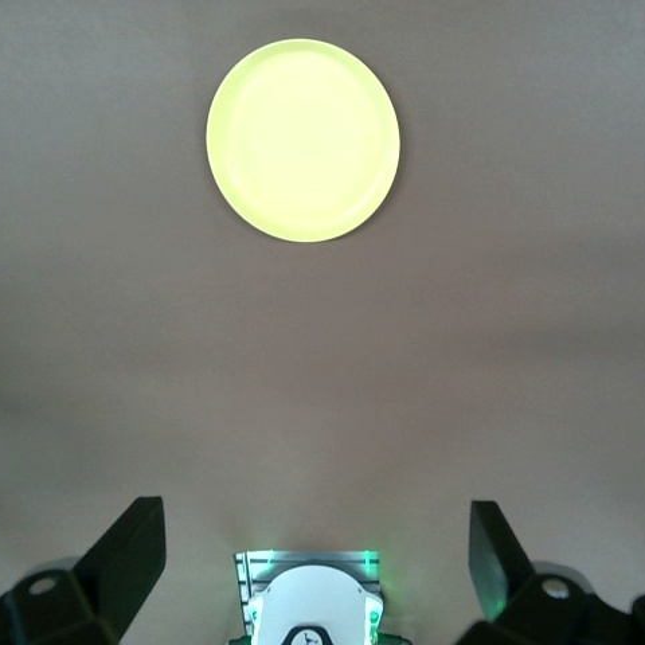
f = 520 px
How far must the end effector move forward until its tips are level with the yellow plate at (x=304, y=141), in inches? Leave out the unit. -> 14.5
Relative to the claw's center line in the wrist camera, how far up or down is the yellow plate, in inches? Leave out the unit. Count up as positive. -> 7.8
Which side of the fingers is the yellow plate on, and how far over, in inches? Leave out the unit. Use signs: + is right. -> -1.5
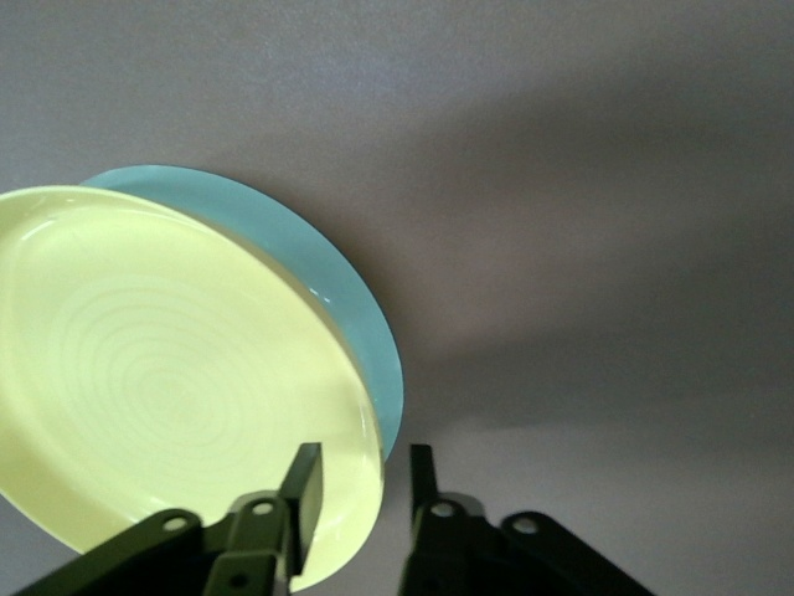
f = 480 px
How far must the end effector move forward until its tips are level with the yellow plate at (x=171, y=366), in inches? Leave out the unit. -> 1.3
Relative to the claw's center line in the wrist camera, how far up or down is the yellow plate, in inches? Leave out the unit. Use signs: + is up. -> 1.1
Which side of the fingers is the yellow plate on, and how far over, in inches? Leave out the unit. Use signs: + is right. -> -3.2
